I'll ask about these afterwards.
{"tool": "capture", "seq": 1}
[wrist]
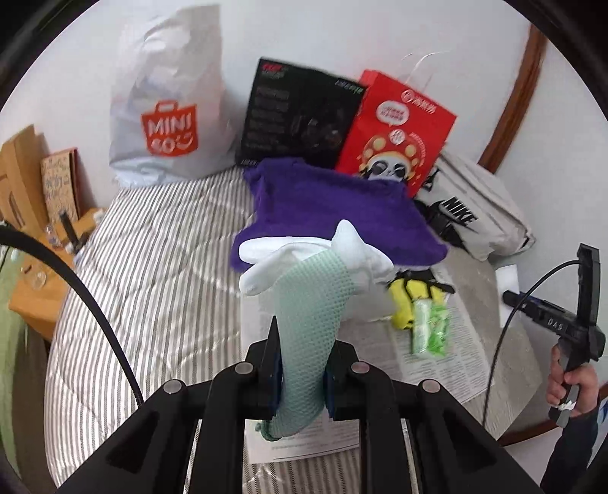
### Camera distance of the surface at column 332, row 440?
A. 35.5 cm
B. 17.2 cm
B.

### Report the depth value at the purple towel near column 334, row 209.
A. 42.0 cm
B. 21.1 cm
A.

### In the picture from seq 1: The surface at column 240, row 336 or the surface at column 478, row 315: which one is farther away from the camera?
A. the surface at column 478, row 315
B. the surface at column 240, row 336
A.

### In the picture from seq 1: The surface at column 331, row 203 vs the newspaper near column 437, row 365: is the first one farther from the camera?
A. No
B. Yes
B.

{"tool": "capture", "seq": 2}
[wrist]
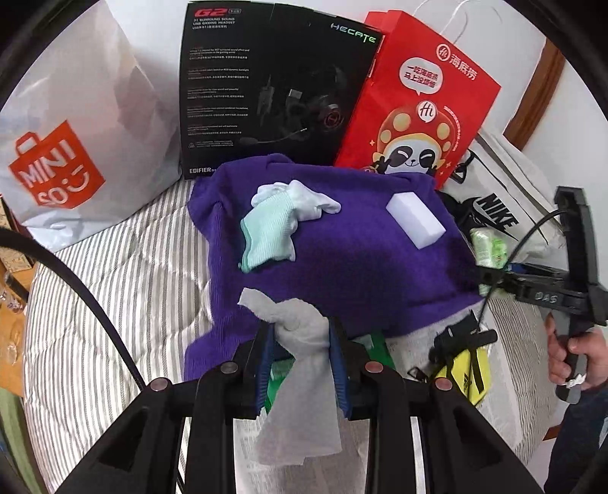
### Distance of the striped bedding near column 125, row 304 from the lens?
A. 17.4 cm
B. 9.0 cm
A.

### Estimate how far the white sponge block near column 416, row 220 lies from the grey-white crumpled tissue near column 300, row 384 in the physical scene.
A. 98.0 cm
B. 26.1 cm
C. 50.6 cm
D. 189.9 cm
B.

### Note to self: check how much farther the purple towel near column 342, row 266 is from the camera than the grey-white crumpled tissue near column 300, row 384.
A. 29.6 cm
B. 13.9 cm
B.

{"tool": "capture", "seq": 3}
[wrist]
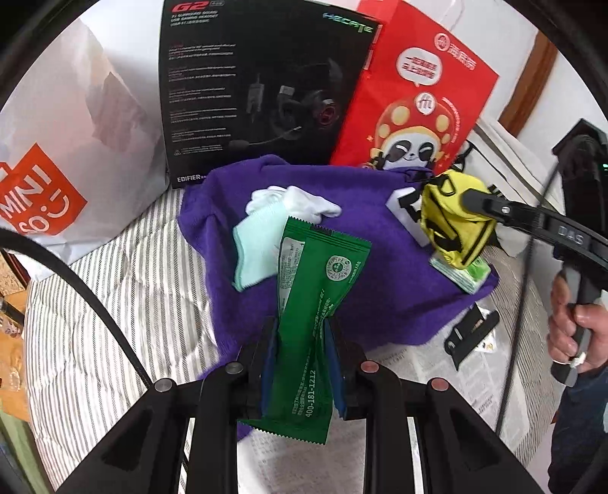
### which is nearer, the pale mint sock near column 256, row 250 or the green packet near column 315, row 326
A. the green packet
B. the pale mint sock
A.

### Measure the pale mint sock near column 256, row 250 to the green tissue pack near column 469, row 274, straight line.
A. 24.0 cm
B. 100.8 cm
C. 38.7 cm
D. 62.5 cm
A.

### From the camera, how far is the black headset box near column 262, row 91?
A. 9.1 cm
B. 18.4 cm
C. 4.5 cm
B.

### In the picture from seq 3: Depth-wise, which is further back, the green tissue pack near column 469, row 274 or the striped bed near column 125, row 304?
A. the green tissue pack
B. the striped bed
A.

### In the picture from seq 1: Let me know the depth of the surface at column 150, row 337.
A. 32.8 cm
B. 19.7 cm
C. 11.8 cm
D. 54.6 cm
B.

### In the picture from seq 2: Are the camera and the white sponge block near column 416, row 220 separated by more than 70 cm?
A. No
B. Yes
A.

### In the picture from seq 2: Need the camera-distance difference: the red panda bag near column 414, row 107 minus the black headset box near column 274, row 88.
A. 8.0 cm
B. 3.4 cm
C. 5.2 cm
B.

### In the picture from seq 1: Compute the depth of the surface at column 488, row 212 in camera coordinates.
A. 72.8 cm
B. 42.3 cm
B.

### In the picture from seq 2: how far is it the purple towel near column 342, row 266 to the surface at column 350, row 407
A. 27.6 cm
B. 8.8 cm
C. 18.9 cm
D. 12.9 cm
C.

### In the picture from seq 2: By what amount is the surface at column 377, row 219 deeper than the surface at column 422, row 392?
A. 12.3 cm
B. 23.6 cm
B.

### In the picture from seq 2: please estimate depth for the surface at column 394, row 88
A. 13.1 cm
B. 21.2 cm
B.

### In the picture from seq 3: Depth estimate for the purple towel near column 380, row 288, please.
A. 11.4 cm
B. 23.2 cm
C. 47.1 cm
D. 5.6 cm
B.

